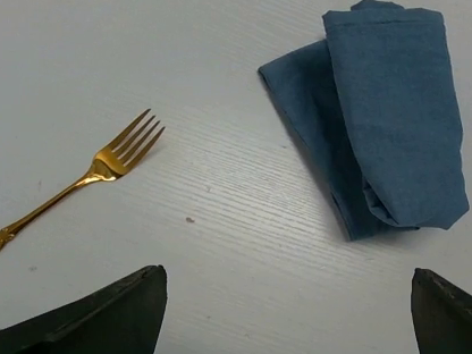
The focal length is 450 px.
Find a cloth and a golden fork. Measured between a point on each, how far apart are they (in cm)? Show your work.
Cloth: pixel (364, 94), depth ~ 32.9 cm
Golden fork: pixel (120, 157), depth ~ 35.0 cm
Offset across the image ~ 19.4 cm
Depth offset = 35.0 - 32.9 = 2.1 cm
Straight-line distance = sqrt(offset across the image**2 + depth offset**2) = sqrt(19.4**2 + 2.1**2) = 19.5 cm
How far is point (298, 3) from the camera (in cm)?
40.3
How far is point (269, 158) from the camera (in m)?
0.381
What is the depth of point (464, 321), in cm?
9.8
